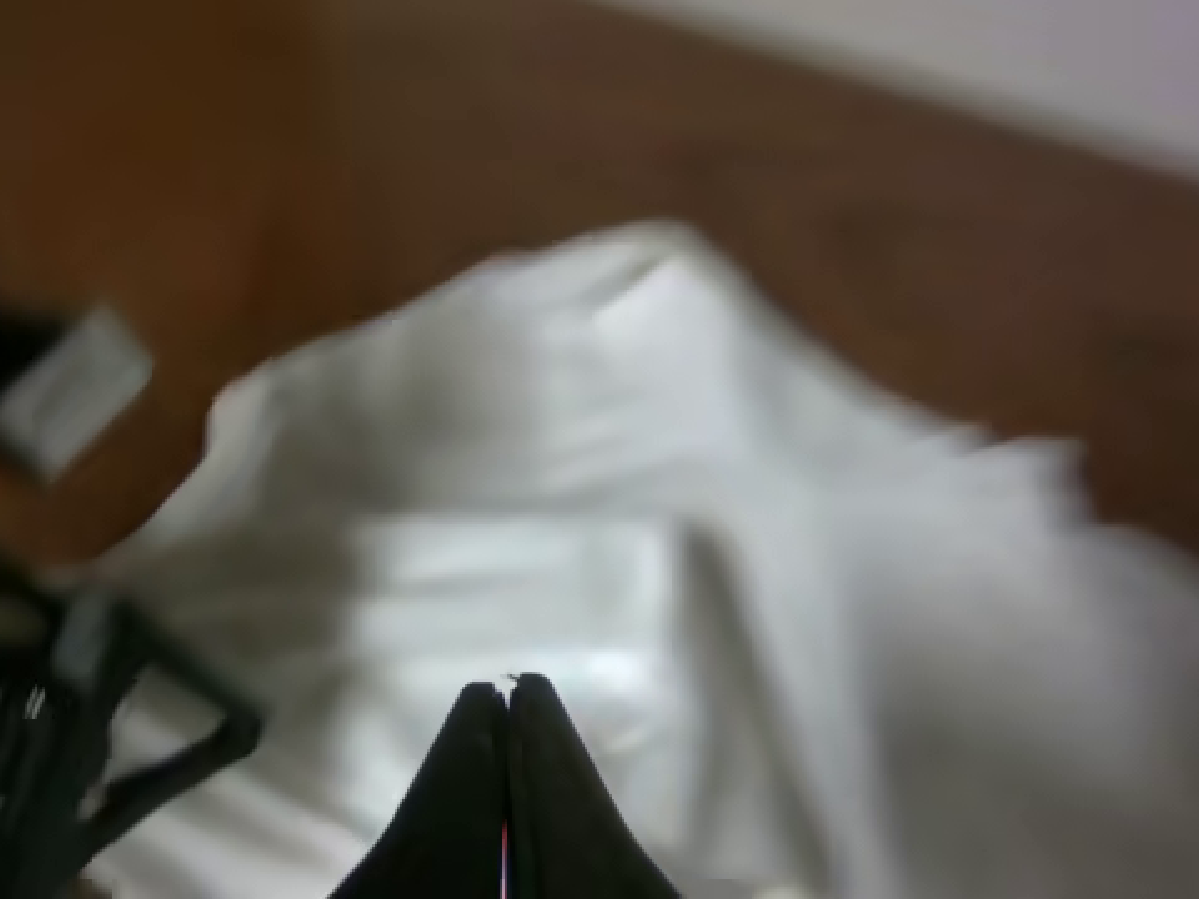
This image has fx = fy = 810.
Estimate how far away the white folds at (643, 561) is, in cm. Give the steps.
Physical span ≈ 35.7 cm
Edge pixels: (108, 561), (1187, 561)
Apparent span = 1187 − 108 = 1079 px
Depth = focal length × physical span ÷ apparent span = 810 × 35.7 ÷ 1079 = 26.8 cm
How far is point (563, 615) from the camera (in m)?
0.261
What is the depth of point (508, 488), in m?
0.292
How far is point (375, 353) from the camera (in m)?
0.340
